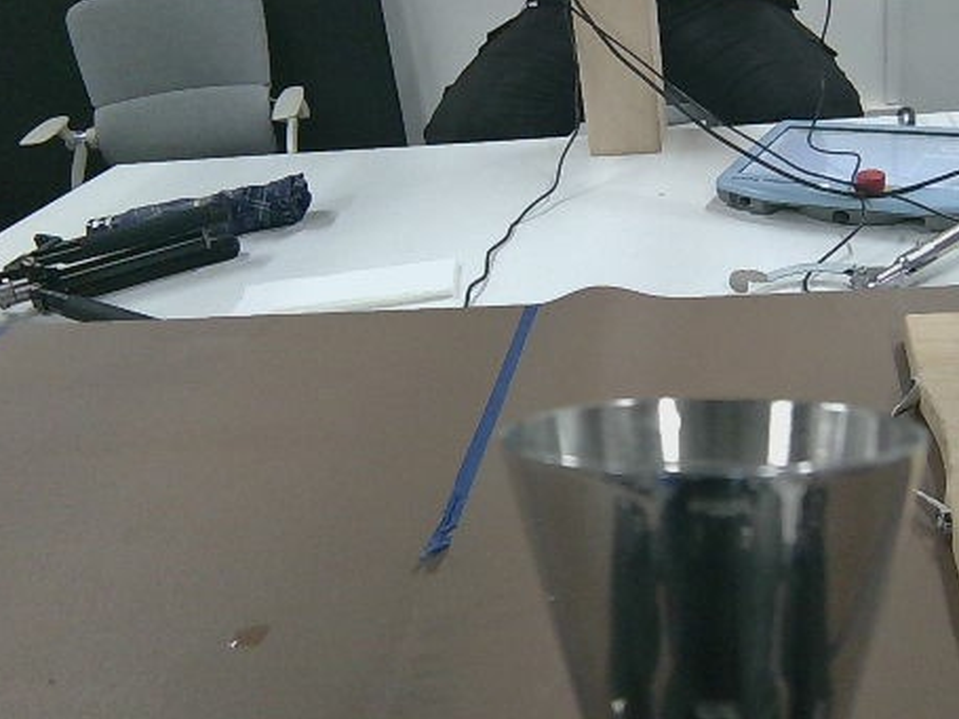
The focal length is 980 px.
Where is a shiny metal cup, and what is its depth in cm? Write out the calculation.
Location: (713, 612)
Endpoints: (542, 576), (886, 576)
Apparent span = 886 − 542 = 344 px
True span ≈ 7.6 cm
Distance from the camera = focal length × true span / apparent span = 980 × 7.6 / 344 = 21.7 cm
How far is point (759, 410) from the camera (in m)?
0.27
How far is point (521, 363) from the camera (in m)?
0.60
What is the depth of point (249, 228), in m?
1.12
